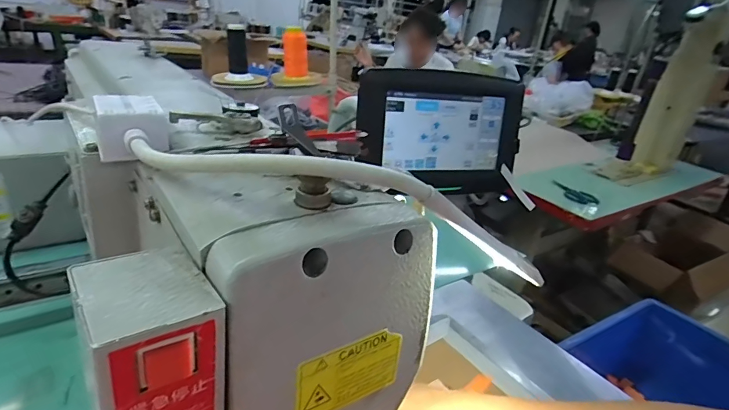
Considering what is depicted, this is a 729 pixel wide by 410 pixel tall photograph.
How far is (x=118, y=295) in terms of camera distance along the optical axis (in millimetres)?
155

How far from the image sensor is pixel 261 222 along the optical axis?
184 millimetres

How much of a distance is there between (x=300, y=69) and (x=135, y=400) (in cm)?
92.4

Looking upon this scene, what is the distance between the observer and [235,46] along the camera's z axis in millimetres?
905

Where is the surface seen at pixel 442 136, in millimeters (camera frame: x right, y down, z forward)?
(89, -77, 487)

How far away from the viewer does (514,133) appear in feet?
1.689

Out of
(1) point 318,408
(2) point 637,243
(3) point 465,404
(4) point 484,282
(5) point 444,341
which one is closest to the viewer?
(1) point 318,408

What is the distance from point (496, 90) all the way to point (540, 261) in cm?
153.1

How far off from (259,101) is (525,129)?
1.389m

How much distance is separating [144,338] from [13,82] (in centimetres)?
173.6

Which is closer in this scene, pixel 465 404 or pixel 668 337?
pixel 465 404

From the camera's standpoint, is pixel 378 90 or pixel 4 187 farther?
pixel 4 187

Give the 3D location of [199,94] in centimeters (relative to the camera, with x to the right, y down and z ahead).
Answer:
(-16.4, -10.9, 42.7)

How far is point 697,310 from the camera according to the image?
6.792ft

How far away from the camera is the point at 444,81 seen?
470 millimetres

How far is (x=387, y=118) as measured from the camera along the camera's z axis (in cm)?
45.6

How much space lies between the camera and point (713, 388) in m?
0.852

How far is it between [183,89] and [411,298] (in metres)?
0.331

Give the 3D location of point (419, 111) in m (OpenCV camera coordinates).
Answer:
(0.060, -0.101, 0.466)

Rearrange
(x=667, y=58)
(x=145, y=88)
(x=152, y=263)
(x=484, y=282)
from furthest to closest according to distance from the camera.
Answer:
(x=667, y=58)
(x=484, y=282)
(x=145, y=88)
(x=152, y=263)

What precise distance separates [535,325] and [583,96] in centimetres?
119.0

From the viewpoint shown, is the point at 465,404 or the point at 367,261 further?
the point at 465,404

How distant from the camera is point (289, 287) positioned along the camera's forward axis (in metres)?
0.173
